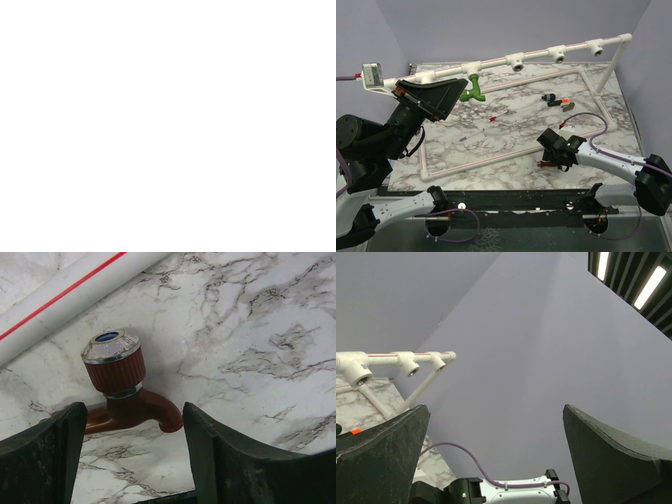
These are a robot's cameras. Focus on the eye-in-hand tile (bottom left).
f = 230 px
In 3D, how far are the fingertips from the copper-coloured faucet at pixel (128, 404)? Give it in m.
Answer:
around 0.006 meters
